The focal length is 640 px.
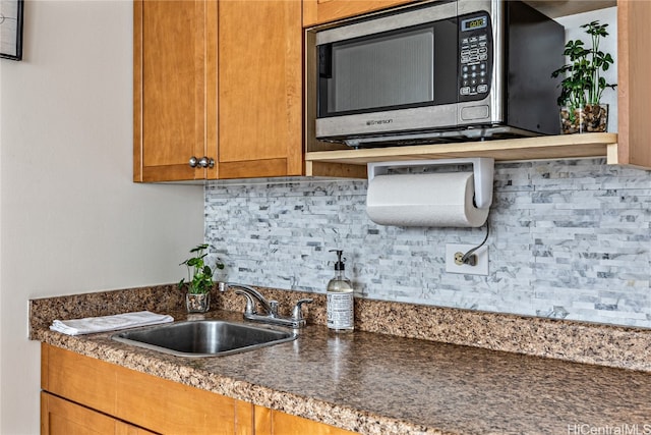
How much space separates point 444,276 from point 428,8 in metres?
0.75

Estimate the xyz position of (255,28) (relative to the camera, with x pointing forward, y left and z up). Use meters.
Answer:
(1.89, 0.21, 0.56)

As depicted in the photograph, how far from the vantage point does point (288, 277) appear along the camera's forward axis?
2.26 m

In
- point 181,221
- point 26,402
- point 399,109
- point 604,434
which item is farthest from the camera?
point 181,221

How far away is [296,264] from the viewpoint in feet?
7.34

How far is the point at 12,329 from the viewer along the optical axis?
1967mm

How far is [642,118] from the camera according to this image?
130 centimetres

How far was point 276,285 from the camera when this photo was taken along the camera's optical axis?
90.7 inches

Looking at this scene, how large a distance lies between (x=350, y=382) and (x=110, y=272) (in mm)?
1173

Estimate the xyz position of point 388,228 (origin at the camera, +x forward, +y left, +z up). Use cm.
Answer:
(197, -19, -3)

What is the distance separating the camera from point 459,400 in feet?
4.16

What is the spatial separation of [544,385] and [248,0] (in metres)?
1.33

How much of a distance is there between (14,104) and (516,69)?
4.89ft

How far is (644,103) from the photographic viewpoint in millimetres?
1308

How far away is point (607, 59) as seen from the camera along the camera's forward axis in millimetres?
1401

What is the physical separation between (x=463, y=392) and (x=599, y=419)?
27 centimetres

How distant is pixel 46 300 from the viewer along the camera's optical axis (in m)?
2.04

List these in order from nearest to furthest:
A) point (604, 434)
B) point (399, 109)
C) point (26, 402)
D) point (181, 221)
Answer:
1. point (604, 434)
2. point (399, 109)
3. point (26, 402)
4. point (181, 221)

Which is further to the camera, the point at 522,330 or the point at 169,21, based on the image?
the point at 169,21

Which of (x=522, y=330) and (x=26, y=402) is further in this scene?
(x=26, y=402)

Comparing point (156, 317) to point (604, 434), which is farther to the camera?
point (156, 317)

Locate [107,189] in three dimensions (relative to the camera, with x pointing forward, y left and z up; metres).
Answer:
(2.23, 0.76, 0.10)

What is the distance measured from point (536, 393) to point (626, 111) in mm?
589
